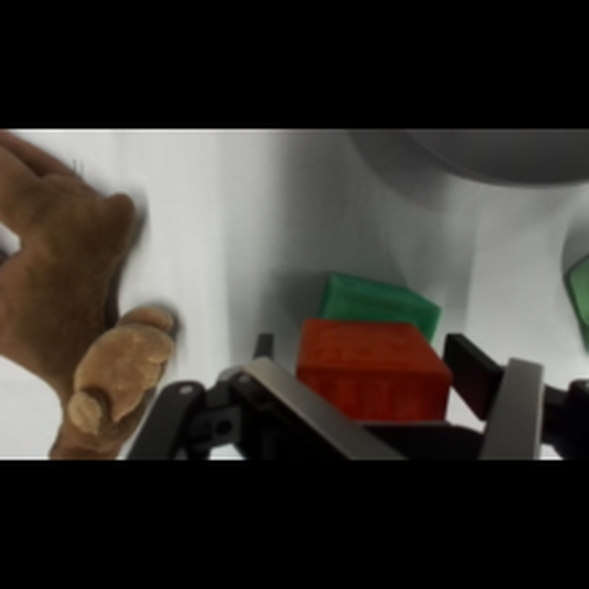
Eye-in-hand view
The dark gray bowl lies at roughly 0.166 m from the camera.
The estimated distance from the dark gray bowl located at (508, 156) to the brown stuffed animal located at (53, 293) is 0.252 m.
